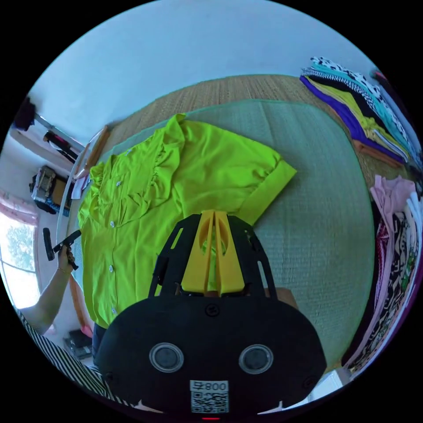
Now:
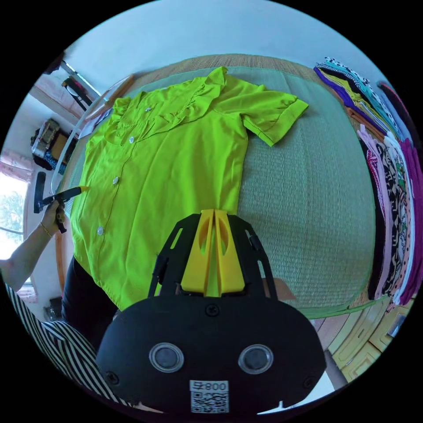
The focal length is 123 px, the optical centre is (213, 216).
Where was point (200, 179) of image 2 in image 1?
hidden
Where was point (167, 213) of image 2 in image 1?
hidden
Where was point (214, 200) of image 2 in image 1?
hidden
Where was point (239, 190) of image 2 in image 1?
hidden
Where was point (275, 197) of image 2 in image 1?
hidden
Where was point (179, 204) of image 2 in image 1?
hidden
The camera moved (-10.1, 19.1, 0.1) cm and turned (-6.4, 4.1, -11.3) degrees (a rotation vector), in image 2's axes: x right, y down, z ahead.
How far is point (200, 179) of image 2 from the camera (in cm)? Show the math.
Same point in image 1: hidden, so can't triangulate
Depth ~ 26.6 cm
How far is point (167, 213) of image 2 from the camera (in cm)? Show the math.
Same point in image 1: hidden, so can't triangulate
Depth ~ 26.9 cm
